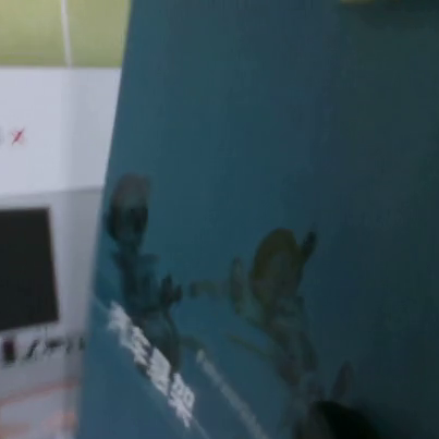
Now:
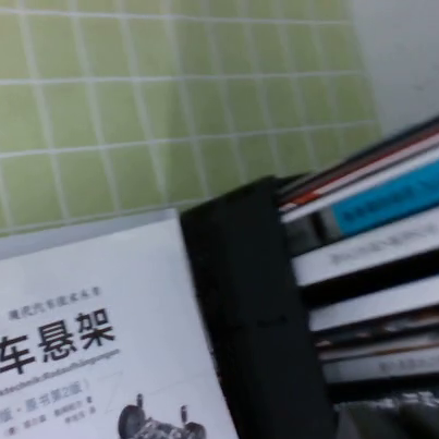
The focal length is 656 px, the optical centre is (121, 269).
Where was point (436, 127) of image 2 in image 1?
out of view
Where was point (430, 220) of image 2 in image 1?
out of view
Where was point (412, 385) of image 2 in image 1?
out of view
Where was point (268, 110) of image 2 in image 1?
out of view
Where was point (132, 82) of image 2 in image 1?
out of view
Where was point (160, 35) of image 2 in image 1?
out of view
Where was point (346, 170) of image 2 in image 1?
out of view
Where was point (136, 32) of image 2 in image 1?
out of view
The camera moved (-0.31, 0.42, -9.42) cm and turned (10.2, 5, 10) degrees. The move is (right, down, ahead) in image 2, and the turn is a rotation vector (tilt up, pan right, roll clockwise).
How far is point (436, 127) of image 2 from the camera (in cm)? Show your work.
Same point in image 1: out of view, so can't triangulate
Estimated depth ≈ 31.3 cm
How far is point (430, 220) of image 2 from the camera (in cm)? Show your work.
Same point in image 1: out of view, so can't triangulate
Estimated depth ≈ 31.6 cm
